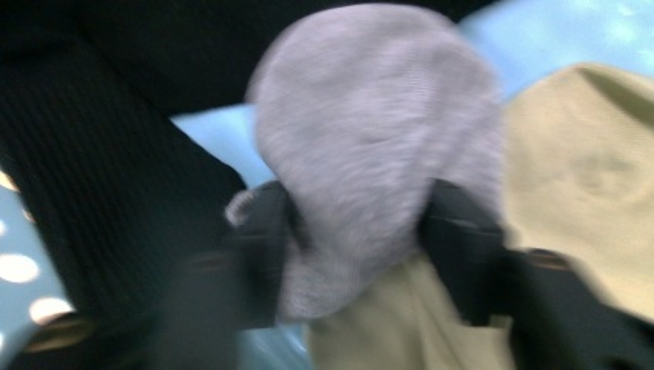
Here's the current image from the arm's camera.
Could you estimate how far the beige cloth located at (586, 178) is from the camera? 10.6 cm
Would the surface at (284, 193) be more than 13 cm from the camera in this shot? Return a boolean. False
Depth to the grey sock located at (370, 153), please. 8.2 cm
Depth of the surface at (536, 208) from the viewer? 10.7 cm
camera distance: the surface at (586, 79) less than the surface at (304, 225)? Return a boolean. False
How far does the camera sit from the surface at (394, 134)? 8.2 cm
How far would I have to move to get from the grey sock located at (370, 153) to the beige cloth located at (586, 178) in a straight line? 7.6 cm
Estimate the true distance between the surface at (284, 193) and the surface at (304, 225). 1.0 cm
